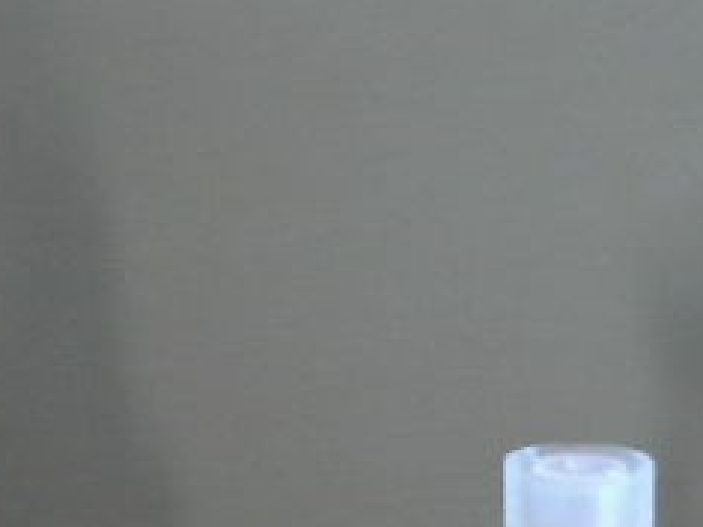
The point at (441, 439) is 0 mm above the tabletop.
